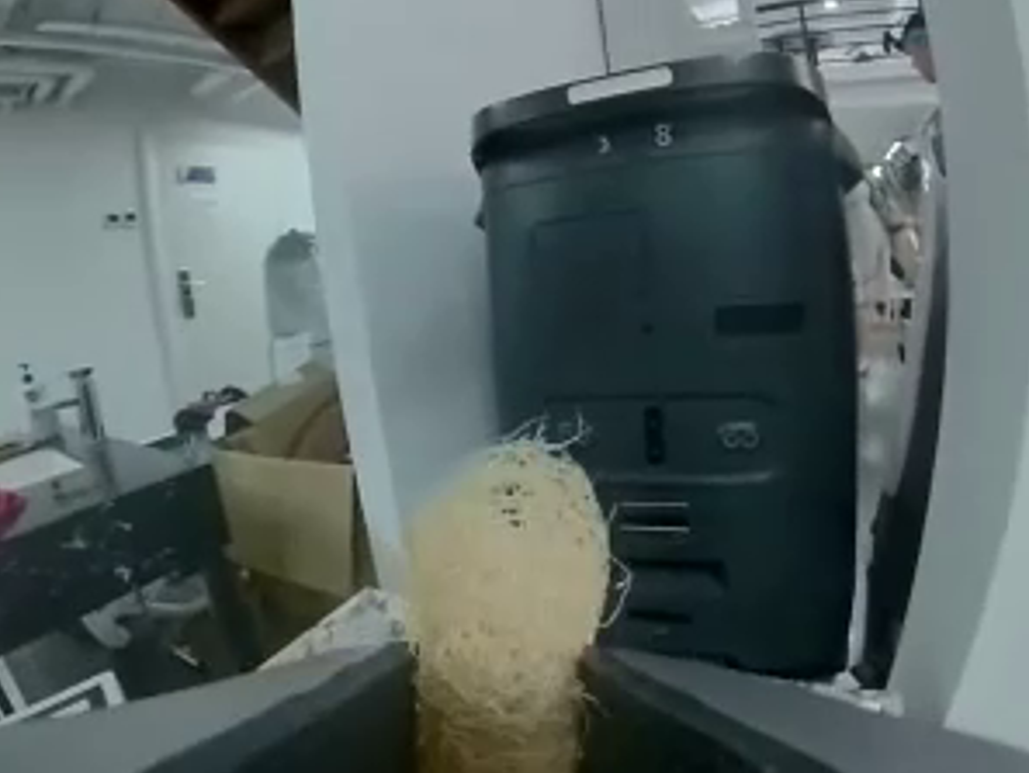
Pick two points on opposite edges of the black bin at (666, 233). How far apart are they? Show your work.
Physical span ≈ 52.3 cm
Edge pixels: (496, 394), (855, 357)
Span in pixels = √((855 − 496)² + (394 − 357)²) = 361 px
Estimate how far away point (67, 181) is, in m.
2.363
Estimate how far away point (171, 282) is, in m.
2.969
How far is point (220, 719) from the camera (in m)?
0.067
